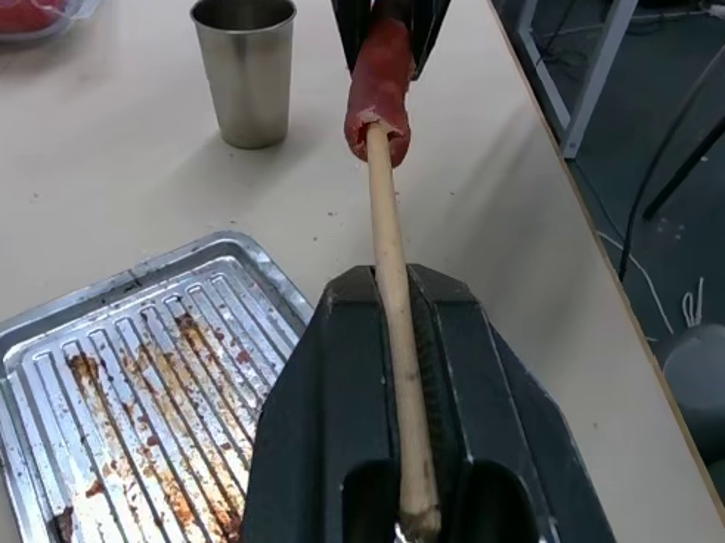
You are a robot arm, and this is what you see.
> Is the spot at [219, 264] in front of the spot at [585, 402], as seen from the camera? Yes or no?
No.
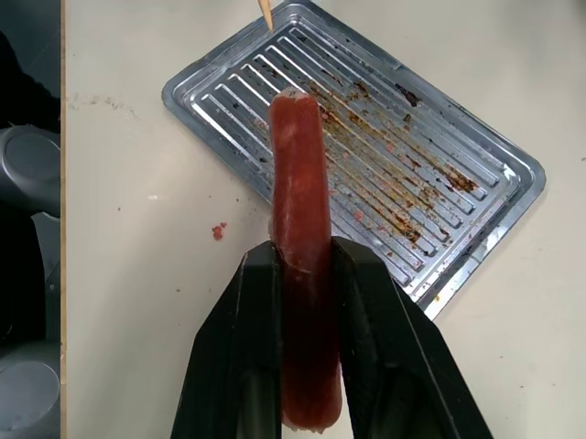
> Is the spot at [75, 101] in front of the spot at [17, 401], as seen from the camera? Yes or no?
Yes.
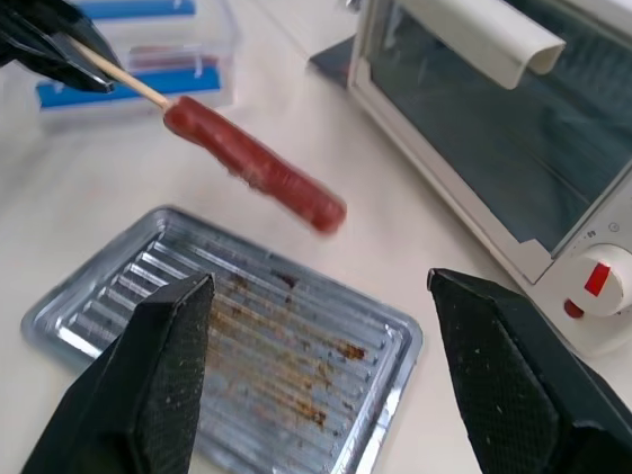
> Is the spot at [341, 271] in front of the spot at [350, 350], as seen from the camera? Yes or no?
No.
